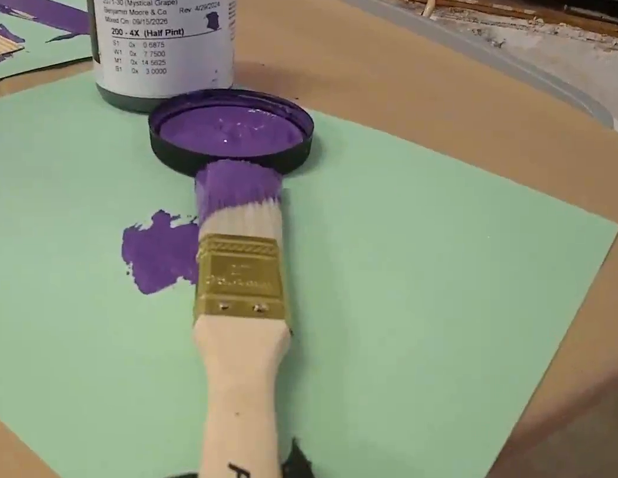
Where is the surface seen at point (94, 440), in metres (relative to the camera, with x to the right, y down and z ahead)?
(-0.050, 0.046, 0.125)

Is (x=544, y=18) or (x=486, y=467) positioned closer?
(x=486, y=467)

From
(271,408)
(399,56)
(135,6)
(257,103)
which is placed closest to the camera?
(271,408)

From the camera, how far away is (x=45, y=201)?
0.208m

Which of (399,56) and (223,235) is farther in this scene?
(399,56)

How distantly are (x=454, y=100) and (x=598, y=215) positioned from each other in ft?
0.382

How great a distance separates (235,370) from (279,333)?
18 mm

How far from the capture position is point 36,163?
0.758ft

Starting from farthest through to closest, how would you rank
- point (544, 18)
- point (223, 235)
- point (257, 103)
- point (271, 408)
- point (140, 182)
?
point (544, 18), point (257, 103), point (140, 182), point (223, 235), point (271, 408)

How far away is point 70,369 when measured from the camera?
14.2 centimetres

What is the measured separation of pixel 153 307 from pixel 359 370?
63mm

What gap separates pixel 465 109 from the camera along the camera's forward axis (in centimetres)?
32.6

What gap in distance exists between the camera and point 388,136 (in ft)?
0.936

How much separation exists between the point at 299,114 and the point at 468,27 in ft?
4.469

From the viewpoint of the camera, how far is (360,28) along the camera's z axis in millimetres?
436

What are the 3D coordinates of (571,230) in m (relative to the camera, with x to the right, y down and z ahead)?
(0.104, -0.005, 0.233)

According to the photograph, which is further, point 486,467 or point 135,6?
point 135,6

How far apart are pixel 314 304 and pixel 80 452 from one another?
0.083 metres

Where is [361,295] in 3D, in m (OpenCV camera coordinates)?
(0.017, 0.017, 0.183)

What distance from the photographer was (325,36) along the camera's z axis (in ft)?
1.348

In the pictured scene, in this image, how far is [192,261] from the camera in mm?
188

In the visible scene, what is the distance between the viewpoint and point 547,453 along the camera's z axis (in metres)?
1.073
